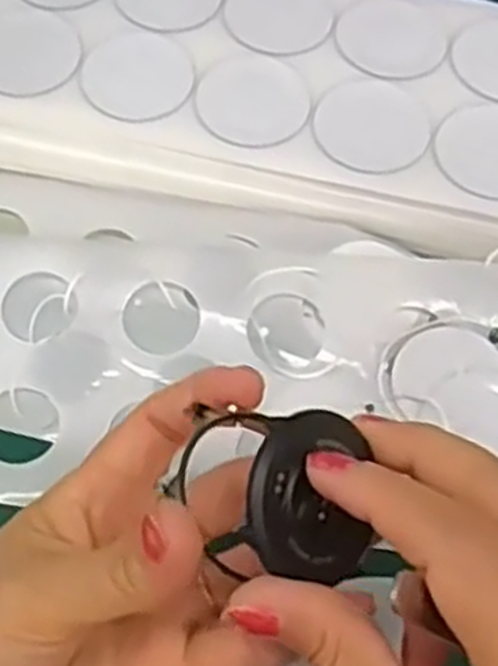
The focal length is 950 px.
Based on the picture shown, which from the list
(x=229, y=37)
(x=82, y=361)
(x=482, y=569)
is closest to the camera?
(x=482, y=569)

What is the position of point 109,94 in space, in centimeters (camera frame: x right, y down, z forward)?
(-5.5, -9.3, 37.2)

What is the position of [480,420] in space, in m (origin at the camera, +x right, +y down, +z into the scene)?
(0.081, 0.031, 0.343)

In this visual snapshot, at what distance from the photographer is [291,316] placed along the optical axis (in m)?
0.36

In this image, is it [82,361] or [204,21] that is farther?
[204,21]

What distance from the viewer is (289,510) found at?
0.739 ft

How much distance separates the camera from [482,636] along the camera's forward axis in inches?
7.73

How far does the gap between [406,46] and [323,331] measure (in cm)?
12.2

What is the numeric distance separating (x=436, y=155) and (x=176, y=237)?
0.335 ft

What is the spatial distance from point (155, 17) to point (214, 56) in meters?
0.03

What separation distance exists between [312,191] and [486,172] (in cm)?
6.4

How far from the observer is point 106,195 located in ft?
1.26

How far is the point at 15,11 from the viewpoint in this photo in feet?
1.26

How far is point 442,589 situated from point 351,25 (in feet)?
0.86

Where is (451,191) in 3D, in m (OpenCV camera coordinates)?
(0.074, -0.052, 0.362)

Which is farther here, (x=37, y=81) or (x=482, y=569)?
(x=37, y=81)

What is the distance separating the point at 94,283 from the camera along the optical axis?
0.36 meters

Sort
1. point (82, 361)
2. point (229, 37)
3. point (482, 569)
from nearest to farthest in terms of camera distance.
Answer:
point (482, 569) < point (82, 361) < point (229, 37)

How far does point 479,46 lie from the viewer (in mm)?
391

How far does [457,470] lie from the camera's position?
231mm

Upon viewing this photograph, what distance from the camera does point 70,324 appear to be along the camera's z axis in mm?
351

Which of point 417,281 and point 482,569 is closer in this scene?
point 482,569

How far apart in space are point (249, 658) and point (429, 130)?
8.49 inches
